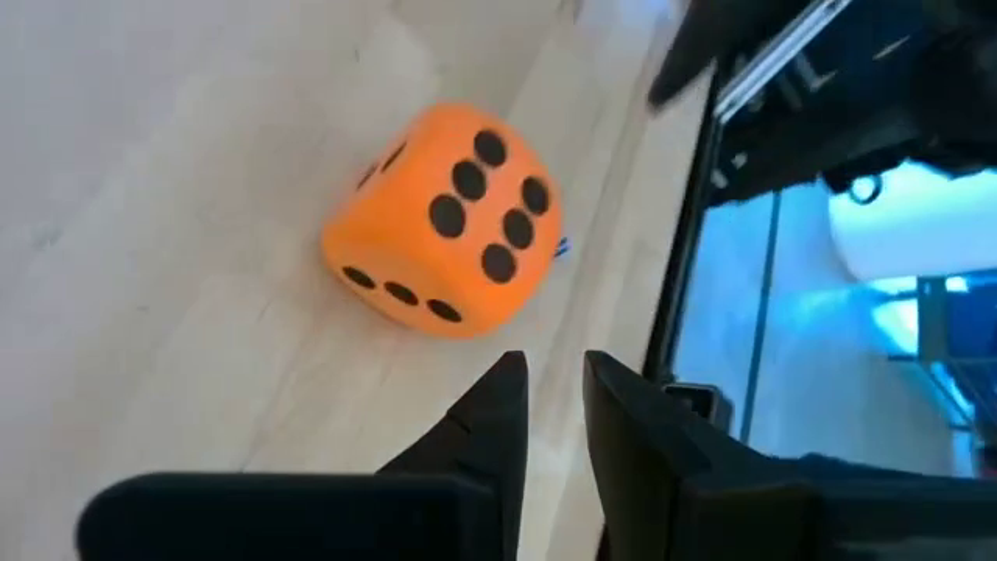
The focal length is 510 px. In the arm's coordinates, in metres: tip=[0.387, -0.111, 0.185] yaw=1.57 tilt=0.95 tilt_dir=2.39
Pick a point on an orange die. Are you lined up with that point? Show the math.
Orange die: pixel (441, 239)
Where the gripper would land, going straight down: (271, 407)
Error right in the picture ~ 0.021 m
Error up in the picture ~ 0.058 m
Picture right, in the arm's axes = (cos(yaw), sin(yaw)) = (cos(1.57), sin(1.57)) = (0.001, 1.000)
Picture up, in the arm's axes = (-sin(yaw), cos(yaw)) = (-1.000, 0.001)
Move = error right * picture right + error up * picture up = 0.021 * (0.001, 1.000) + 0.058 * (-1.000, 0.001) = (-0.058, 0.021) m
New position = tip + move = (0.387, -0.111) + (-0.058, 0.021) = (0.329, -0.090) m
Distance to move = sqrt((-0.058)**2 + 0.021**2) = 0.062 m
Lined up (within 0.02 m)? 0.062 >= 0.02, so no
